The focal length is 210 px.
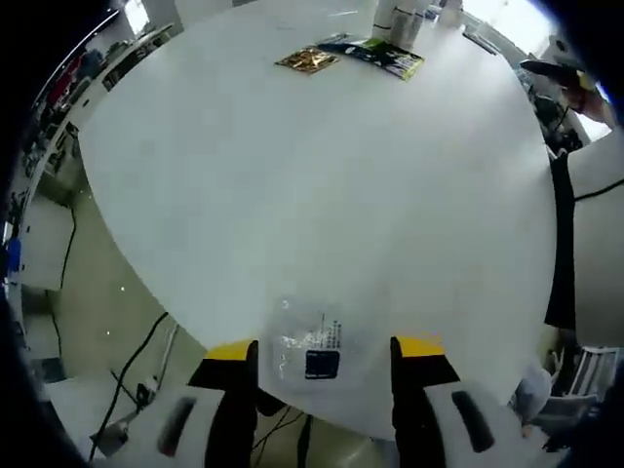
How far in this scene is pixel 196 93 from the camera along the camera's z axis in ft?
0.558

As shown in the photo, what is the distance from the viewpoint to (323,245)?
5.37 inches

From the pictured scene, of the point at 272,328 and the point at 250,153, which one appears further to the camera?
the point at 250,153

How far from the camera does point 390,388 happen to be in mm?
117

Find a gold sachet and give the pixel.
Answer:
(306, 60)

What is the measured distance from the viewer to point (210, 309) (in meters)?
0.125

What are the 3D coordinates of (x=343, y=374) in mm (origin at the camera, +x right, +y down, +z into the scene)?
(15, 86, 119)

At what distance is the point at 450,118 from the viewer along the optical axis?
169 millimetres

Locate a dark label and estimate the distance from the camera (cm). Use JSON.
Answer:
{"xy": [312, 353], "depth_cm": 12.2}

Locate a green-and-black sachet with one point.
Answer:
(375, 51)

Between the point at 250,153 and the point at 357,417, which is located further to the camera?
the point at 250,153

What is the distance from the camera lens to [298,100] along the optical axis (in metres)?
0.164

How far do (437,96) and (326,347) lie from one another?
300mm

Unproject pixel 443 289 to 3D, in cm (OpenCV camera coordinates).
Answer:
(9.1, 3.1, 13.2)

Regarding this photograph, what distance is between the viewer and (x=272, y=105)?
0.162m

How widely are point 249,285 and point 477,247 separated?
18.4 cm

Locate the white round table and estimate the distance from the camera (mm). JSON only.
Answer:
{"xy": [322, 194], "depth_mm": 144}

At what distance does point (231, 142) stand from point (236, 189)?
2.00 inches

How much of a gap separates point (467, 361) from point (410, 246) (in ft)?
0.375

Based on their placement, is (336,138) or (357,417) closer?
(357,417)

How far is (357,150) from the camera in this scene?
153 millimetres
